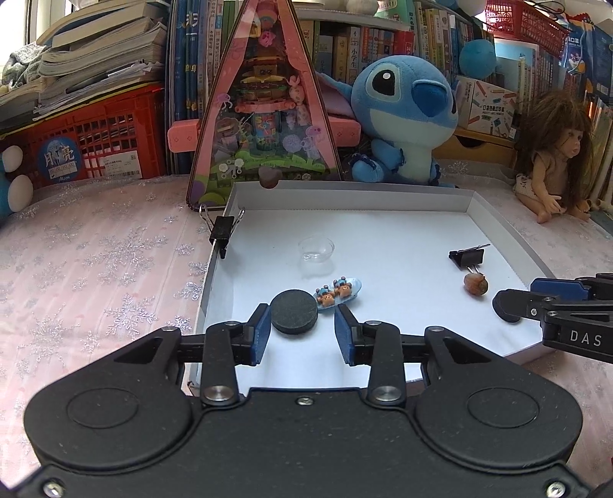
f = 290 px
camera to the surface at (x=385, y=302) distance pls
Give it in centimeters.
21.4 cm
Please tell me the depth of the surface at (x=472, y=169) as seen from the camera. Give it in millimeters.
428 mm
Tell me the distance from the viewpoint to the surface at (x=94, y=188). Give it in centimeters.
32.1 cm
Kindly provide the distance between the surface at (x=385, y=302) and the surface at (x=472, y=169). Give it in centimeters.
35.9 cm
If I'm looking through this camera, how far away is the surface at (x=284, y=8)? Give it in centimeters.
19.9 cm
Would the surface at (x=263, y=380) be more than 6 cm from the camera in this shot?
yes
